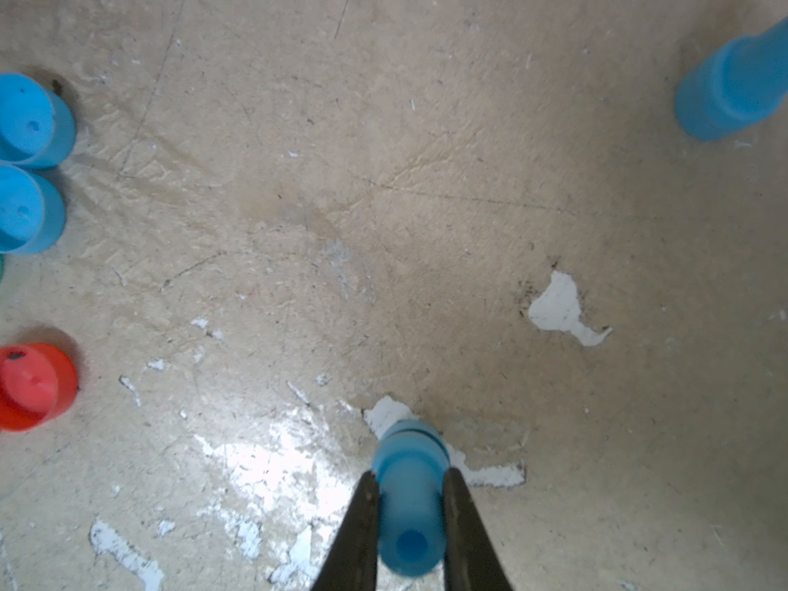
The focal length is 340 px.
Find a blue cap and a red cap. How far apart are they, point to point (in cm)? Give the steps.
Blue cap: at (11, 213), depth: about 11.1 cm
Red cap: at (24, 378), depth: about 11.3 cm
Difference across the image: about 5.2 cm
Depth difference = 11.3 - 11.1 = 0.2 cm
Straight-line distance = sqrt(difference across the image^2 + depth difference^2) = sqrt(5.2^2 + 0.2^2) = 5.2 cm
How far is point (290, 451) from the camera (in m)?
0.120
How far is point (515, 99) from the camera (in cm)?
12.0
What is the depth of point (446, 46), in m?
0.118
